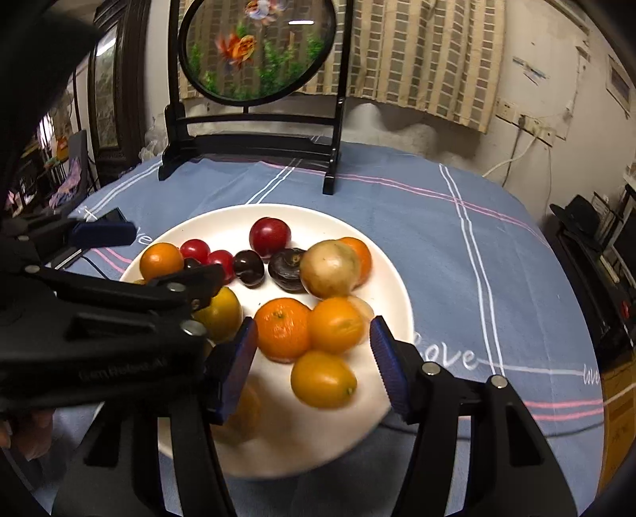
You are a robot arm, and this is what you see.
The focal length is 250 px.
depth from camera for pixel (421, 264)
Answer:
I'd say 25.1 centimetres.
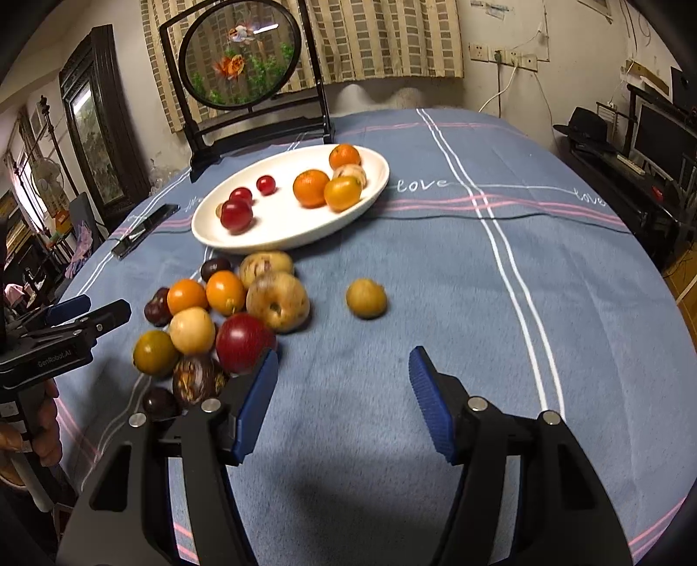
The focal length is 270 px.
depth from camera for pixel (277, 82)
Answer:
I'd say 45.0 centimetres.
